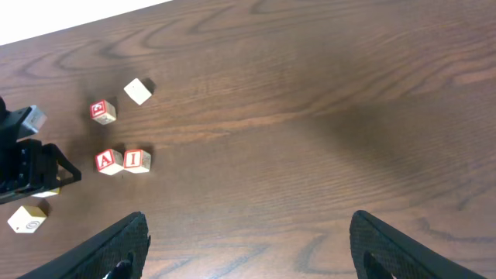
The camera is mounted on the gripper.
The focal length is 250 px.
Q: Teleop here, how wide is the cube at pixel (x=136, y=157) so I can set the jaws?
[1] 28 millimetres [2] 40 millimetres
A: 2
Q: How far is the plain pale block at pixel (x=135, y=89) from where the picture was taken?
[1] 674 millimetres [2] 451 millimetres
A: 2
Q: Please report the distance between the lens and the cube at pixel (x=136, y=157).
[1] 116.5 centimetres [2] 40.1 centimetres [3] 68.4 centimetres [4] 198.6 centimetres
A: 2
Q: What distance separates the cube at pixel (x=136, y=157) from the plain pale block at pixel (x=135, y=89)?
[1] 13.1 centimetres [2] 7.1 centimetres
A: 1
